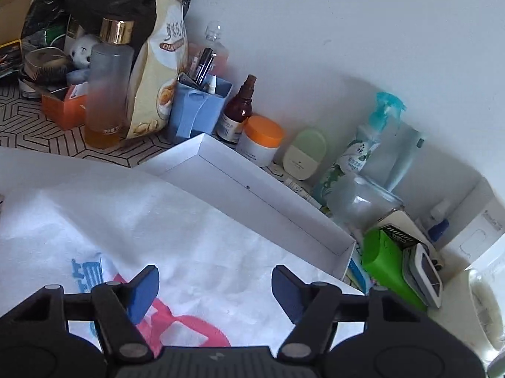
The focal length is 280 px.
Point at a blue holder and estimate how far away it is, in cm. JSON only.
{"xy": [196, 111], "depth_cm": 35.1}
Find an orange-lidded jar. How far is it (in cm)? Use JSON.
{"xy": [262, 136], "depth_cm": 41.4}
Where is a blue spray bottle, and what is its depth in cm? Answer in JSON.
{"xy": [367, 138], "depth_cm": 34.8}
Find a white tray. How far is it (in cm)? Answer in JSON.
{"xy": [202, 167], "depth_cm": 40.4}
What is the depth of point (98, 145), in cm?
36.4
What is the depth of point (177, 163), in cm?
39.0
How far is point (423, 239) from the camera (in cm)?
31.9
